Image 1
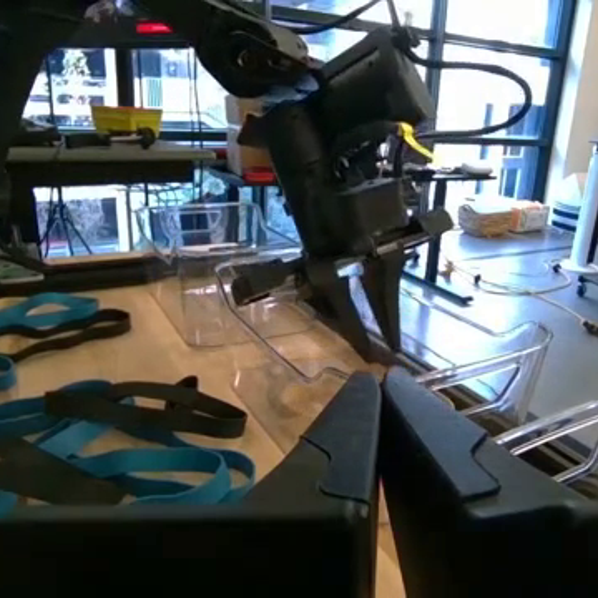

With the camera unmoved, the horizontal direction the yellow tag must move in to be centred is left.
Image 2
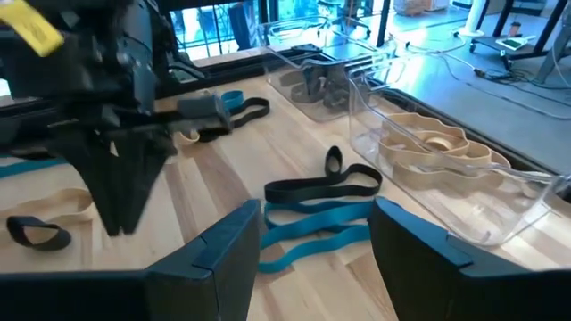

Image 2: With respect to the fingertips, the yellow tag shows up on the left side of the frame.
